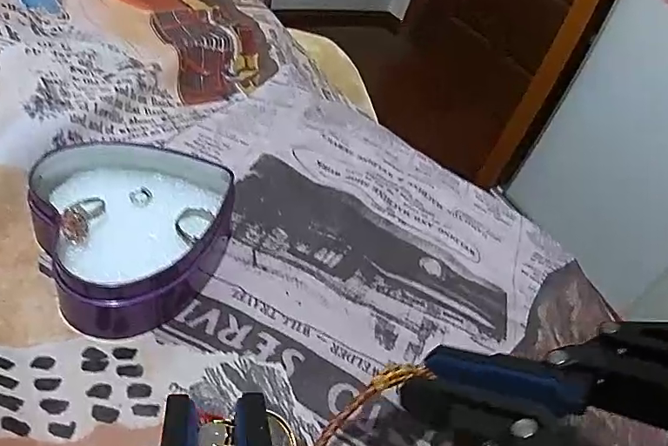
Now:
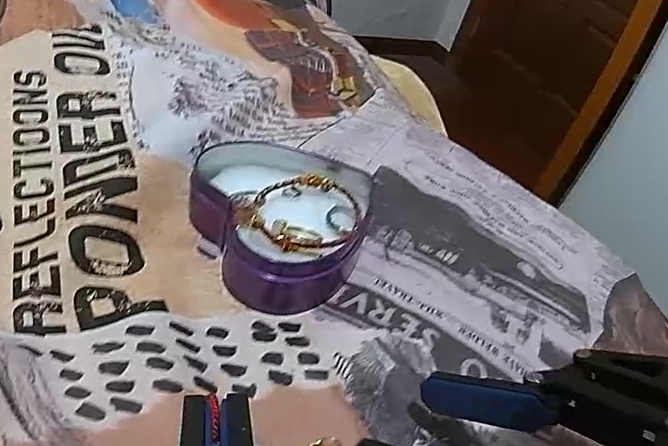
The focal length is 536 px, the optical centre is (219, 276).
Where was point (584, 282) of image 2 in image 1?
[507, 276]
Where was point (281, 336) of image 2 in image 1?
[113, 365]
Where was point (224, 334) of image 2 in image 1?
[50, 365]
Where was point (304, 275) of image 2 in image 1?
[137, 295]
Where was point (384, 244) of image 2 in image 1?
[252, 247]
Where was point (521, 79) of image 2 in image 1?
[476, 47]
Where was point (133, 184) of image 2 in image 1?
out of view
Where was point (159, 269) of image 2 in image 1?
out of view
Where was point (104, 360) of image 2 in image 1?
out of view
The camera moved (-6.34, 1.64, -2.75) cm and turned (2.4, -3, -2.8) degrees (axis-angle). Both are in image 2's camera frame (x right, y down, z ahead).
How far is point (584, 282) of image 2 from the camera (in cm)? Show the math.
Same point in image 1: (507, 276)
Lens distortion: too large to triangulate
Depth by eye ≈ 30.8 cm
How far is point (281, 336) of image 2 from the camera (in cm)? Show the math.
Same point in image 1: (113, 365)
Lens distortion: small
With the camera's turn undone = (113, 365) rotated by (-2.4, 3, 2.8) degrees = (136, 383)
Parallax in x = 136 - 281 = -145 px
Pixels from centre = 136 - 219 = -83 px
Depth = (focal length · move right - pixels from centre · move ahead) / parallax = (536 · (-6.34) - (-83) · (-2.75)) / (-145) = (-3398.24 - 228.25) / (-145) = -3626.49 / (-145) = 25.0 cm
